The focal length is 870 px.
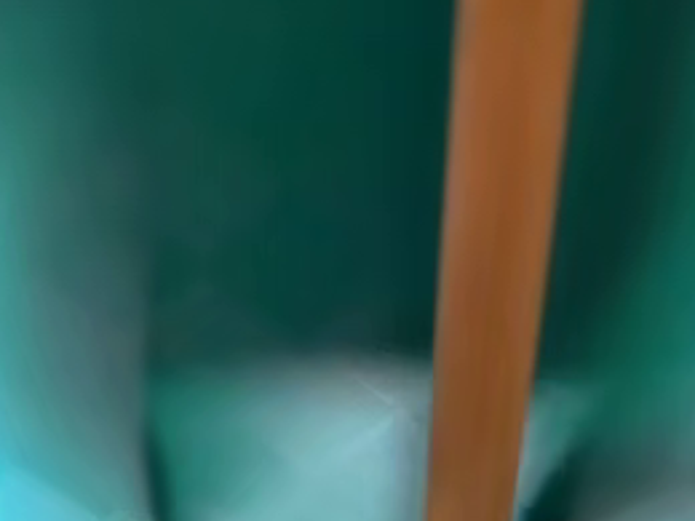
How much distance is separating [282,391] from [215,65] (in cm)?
3.3

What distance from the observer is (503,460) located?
80 mm

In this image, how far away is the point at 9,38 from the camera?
0.234 feet

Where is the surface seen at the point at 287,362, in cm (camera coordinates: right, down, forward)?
(-0.6, 1.0, 8.5)

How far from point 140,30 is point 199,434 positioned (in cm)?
4.2

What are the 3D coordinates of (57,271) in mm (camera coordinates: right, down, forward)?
(-28, 1, 82)

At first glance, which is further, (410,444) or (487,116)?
(410,444)

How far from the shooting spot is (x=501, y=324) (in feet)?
0.237

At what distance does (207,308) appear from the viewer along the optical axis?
8.3 cm

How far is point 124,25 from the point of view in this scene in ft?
0.228

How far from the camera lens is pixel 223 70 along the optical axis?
7.1cm

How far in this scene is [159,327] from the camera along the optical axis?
8.4 centimetres

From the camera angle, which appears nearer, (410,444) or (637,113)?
(637,113)

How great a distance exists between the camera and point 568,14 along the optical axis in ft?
0.199

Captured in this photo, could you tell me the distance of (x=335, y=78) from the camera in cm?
7.0

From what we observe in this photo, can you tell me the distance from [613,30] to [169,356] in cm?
5.1

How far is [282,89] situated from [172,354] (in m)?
0.030

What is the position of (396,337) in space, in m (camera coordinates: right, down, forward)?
(0.005, 0.007, 0.082)

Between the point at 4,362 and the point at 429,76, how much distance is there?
0.053 meters

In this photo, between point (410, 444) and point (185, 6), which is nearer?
point (185, 6)
